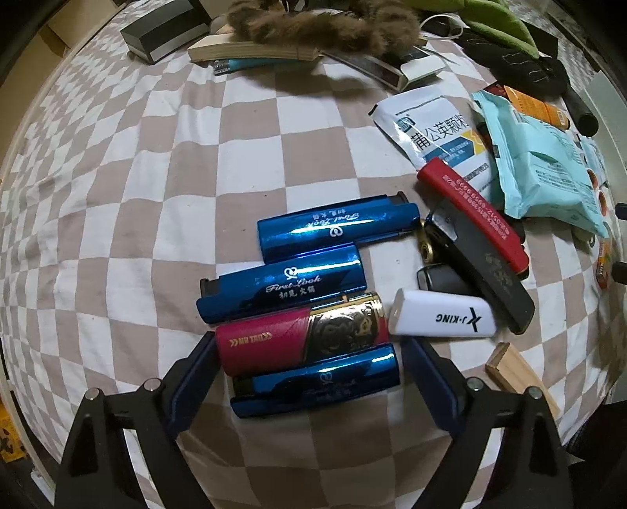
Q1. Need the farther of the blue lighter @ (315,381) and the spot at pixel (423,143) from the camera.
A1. the spot at pixel (423,143)

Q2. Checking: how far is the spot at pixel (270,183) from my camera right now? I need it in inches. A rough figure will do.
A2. 4 in

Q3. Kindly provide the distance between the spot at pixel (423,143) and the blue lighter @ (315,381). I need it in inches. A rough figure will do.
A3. 5 in

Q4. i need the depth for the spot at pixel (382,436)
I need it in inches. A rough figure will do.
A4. 3 in

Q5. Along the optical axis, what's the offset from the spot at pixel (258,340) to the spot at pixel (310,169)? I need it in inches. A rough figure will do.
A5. 1 in

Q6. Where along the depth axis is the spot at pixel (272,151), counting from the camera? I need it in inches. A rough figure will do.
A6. 4 in

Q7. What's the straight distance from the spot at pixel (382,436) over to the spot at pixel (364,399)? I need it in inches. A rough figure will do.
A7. 1 in

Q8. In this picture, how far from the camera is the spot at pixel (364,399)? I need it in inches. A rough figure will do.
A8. 4 in

